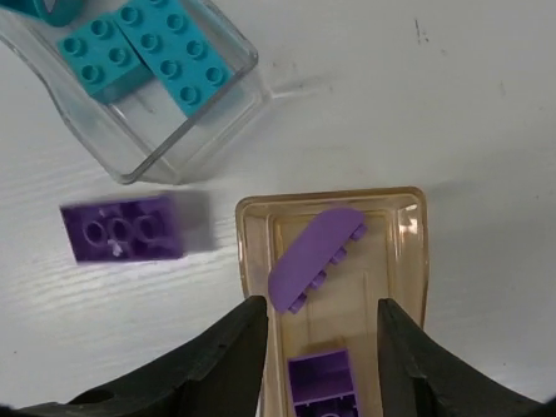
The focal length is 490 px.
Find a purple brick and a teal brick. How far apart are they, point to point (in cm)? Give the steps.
Purple brick: pixel (321, 378), depth ≈ 24.5 cm
Teal brick: pixel (109, 69), depth ≈ 24.2 cm
Gap across the image ≈ 18.6 cm
Depth gap = 24.5 - 24.2 = 0.3 cm
Distance = sqrt(gap across the image^2 + depth gap^2) = sqrt(18.6^2 + 0.3^2) = 18.6 cm
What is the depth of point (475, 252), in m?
0.27
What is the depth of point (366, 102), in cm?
26.7
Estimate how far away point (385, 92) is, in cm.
26.7
